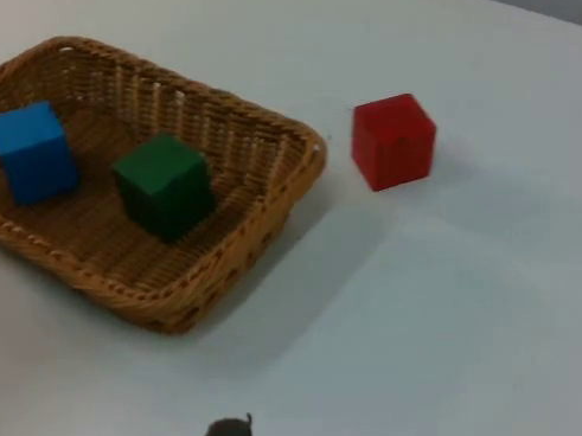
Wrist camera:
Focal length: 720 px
Jaw opening for the blue cube near <27, 135>? No need to be exact.
=> 48 mm
How big is the blue cube near <27, 135> along its longest side? No need to be exact.
=> 68 mm
Who's closer to the camera, the basket or the blue cube near <27, 135>?
=> The blue cube
Quick check: how far is the green cube near <161, 177> from the red cube near <394, 132>? No need to be exact.
=> 174 mm
Estimate the distance from the camera to the red cube near <394, 132>. No need to be exact.
=> 535 mm
camera to the green cube near <161, 177> distance pls
No need to be exact.
=> 497 mm
